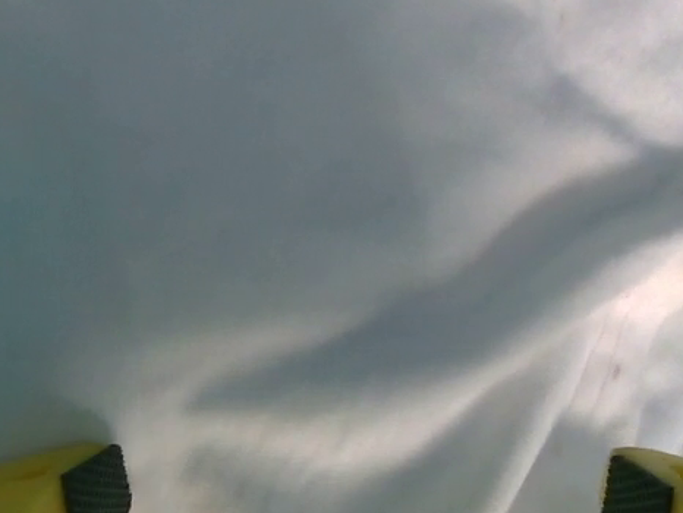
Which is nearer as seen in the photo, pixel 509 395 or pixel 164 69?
pixel 164 69

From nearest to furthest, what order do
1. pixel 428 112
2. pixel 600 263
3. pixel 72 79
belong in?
pixel 72 79 < pixel 428 112 < pixel 600 263

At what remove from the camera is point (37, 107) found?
0.091 m

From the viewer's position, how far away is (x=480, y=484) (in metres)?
0.132

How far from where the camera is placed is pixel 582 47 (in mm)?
141

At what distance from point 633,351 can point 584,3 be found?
9.2 cm

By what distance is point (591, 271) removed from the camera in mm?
146

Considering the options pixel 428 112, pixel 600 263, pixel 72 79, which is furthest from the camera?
pixel 600 263

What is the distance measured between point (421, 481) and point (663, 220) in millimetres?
99

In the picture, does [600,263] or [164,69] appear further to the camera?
[600,263]

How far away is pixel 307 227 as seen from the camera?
11.2 cm

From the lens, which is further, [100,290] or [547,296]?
[547,296]

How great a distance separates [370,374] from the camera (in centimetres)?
11.9

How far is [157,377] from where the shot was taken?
10.1 centimetres

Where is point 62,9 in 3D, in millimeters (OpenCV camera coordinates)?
(-45, -40, 92)

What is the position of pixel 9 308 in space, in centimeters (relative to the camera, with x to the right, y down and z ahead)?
(-5.3, 0.8, 9.1)

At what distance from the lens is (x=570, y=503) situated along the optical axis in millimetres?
146

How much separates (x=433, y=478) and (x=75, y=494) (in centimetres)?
7.7

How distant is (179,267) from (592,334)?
0.349ft

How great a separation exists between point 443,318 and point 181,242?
5.9cm

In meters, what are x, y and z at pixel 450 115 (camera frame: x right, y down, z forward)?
(0.024, -0.031, 0.125)

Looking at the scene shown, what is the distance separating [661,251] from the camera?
0.515 ft

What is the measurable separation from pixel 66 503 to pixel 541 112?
12.4 centimetres
